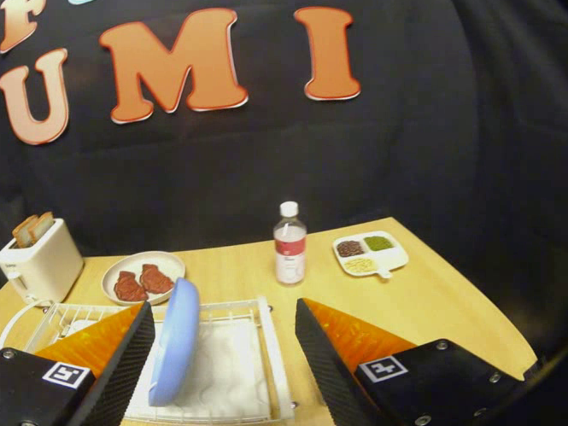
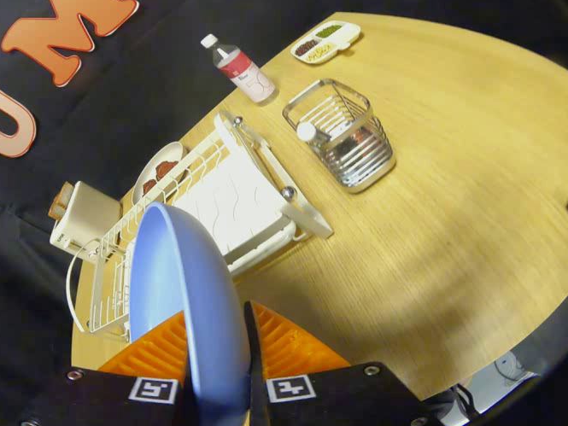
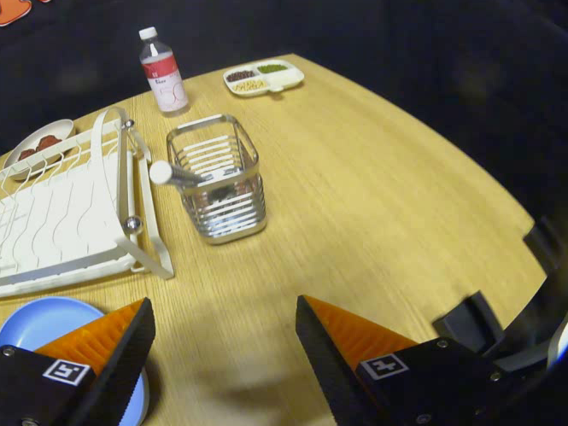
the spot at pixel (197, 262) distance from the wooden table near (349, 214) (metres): 0.159
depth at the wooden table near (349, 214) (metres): 0.280
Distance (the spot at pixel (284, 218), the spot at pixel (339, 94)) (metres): 0.302
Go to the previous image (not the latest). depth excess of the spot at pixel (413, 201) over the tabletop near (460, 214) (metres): 0.037
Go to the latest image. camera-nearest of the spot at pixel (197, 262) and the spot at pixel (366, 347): spot at pixel (366, 347)
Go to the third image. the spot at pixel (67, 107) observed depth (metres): 0.520
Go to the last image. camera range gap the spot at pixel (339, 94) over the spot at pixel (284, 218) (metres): 0.157
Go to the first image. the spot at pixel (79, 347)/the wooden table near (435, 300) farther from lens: wooden table near (435, 300)
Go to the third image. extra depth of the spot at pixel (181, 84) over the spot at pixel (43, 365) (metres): 0.355
